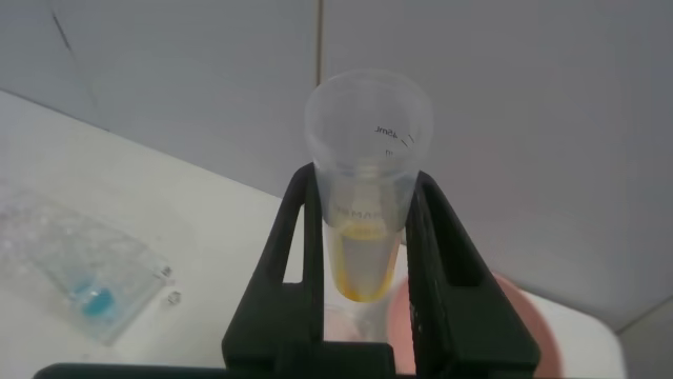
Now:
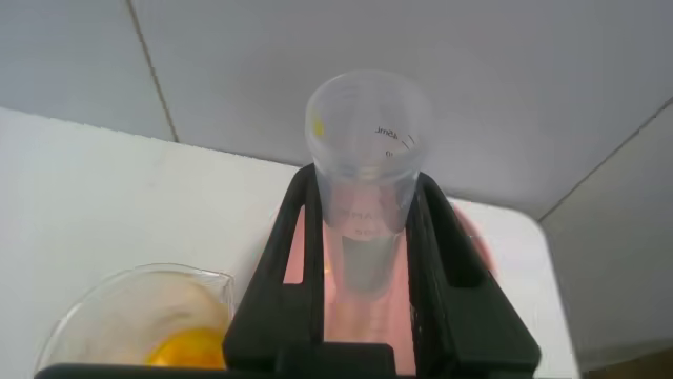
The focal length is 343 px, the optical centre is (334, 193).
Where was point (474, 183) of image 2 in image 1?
[551, 285]
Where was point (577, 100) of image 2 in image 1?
[646, 235]
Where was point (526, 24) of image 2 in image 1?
[597, 178]
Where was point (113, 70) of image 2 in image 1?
[286, 162]
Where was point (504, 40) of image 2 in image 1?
[579, 185]
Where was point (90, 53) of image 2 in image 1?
[276, 151]
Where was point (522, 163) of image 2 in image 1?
[596, 276]
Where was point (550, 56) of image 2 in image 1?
[619, 201]
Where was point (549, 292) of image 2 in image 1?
out of view
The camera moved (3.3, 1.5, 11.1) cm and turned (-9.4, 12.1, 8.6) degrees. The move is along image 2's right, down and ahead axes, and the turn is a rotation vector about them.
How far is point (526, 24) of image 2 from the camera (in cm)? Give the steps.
Same point in image 1: (597, 178)
Lens distortion: small
With the camera's turn undone = (597, 178) rotated by (9.4, -12.1, -8.6) degrees = (494, 95)
Disparity in y = 95 - 24 = 71 px
Pixels from centre = 95 - 193 = -98 px
Depth = (focal length · move down - pixels from centre · move ahead) / disparity = (343 · 1.5 - (-98) · 11.1) / 71 = (514.5 - (-1087.8)) / 71 = 1602.3 / 71 = 22.6 cm
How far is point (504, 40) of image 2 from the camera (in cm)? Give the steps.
Same point in image 1: (579, 185)
Lens distortion: small
With the camera's turn undone = (579, 185) rotated by (9.4, -12.1, -8.6) degrees = (480, 104)
Disparity in y = 104 - 40 = 64 px
Pixels from centre = 104 - 193 = -89 px
Depth = (focal length · move down - pixels from centre · move ahead) / disparity = (343 · 1.5 - (-89) · 11.1) / 64 = (514.5 - (-987.9)) / 64 = 1502.4 / 64 = 23.5 cm
